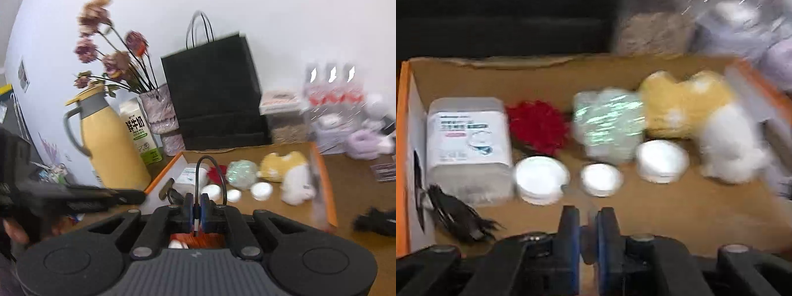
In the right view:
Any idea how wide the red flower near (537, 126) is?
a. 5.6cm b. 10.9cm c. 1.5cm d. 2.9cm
a
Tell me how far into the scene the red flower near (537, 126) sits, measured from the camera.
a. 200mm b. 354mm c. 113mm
b
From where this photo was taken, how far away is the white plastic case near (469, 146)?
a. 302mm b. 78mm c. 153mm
a
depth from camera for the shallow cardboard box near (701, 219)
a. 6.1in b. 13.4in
b
